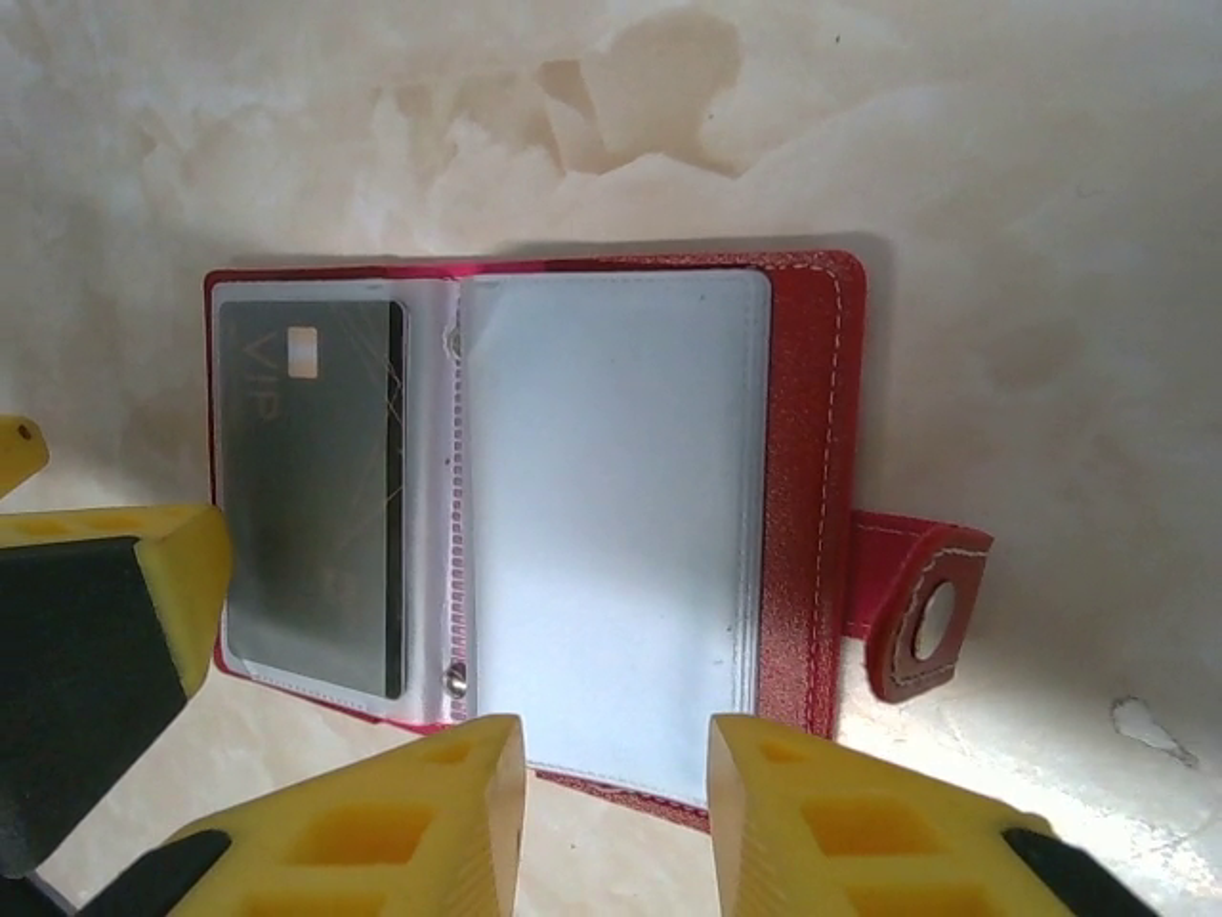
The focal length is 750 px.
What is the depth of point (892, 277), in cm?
11.7
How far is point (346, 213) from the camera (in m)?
0.17
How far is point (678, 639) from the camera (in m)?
0.13
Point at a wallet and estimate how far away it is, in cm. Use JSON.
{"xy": [545, 491], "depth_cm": 14.2}
